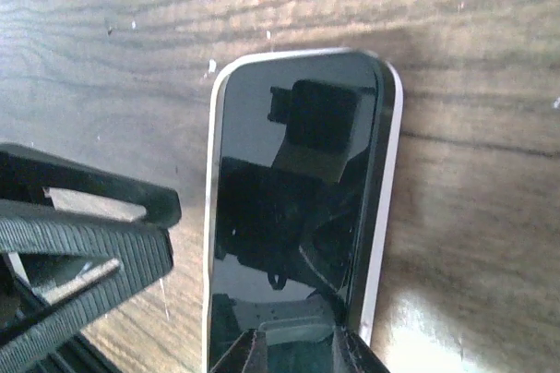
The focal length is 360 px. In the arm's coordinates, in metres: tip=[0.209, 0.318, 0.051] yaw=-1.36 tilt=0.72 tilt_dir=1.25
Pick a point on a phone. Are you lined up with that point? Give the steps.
Phone: at (304, 122)
Going straight down, the gripper lands at: (350, 321)
Gap right in the picture ≈ -0.016 m
Gap up in the picture ≈ 0.064 m
Picture right, in the arm's axes = (cos(yaw), sin(yaw)) = (cos(-1.36), sin(-1.36)) = (0.209, -0.978)
Picture up, in the arm's axes = (-sin(yaw), cos(yaw)) = (0.978, 0.209)
Move = gap right × picture right + gap up × picture up = -0.016 × (0.209, -0.978) + 0.064 × (0.978, 0.209) = (0.059, 0.029) m
Target = tip + move = (0.209, 0.318) + (0.059, 0.029) = (0.268, 0.347) m
Length of the move = √(0.059² + 0.029²) = 0.066 m
Lined up (within 0.02 m)? 0.066 ≥ 0.02, so no
